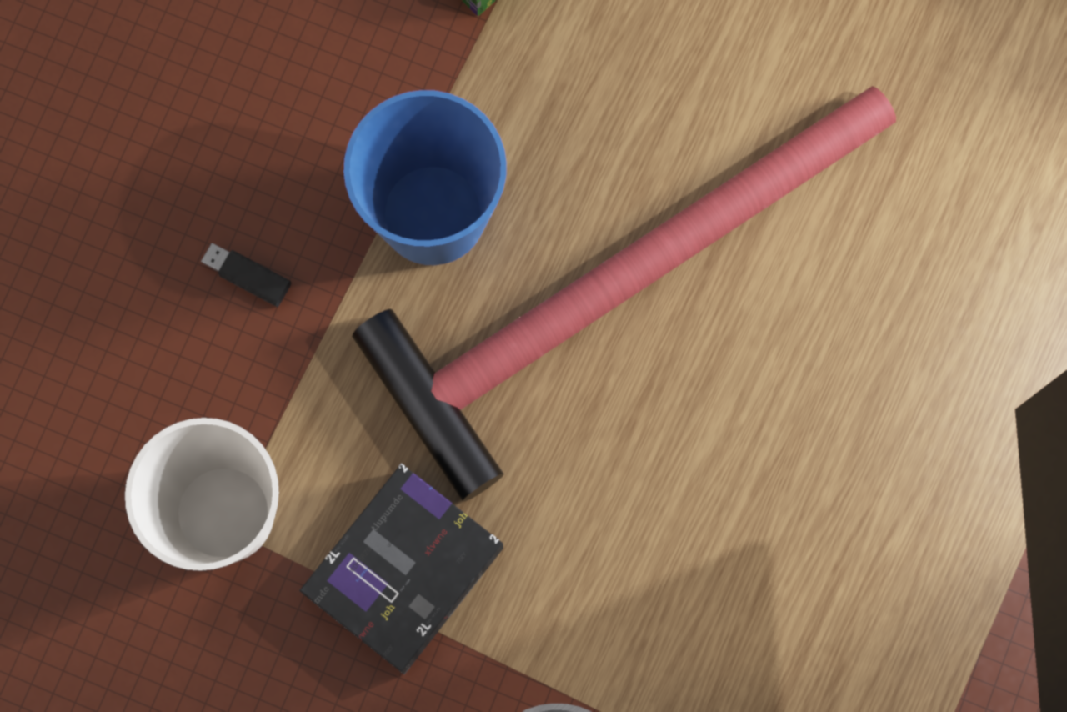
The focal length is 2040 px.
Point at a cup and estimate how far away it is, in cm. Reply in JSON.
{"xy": [202, 494], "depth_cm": 111.3}
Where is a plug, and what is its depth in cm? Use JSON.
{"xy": [247, 274], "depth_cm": 113.3}
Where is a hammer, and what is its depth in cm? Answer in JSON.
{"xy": [593, 294], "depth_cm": 111.5}
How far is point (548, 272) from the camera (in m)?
1.143
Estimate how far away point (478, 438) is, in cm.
110.4
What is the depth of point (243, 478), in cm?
111.5
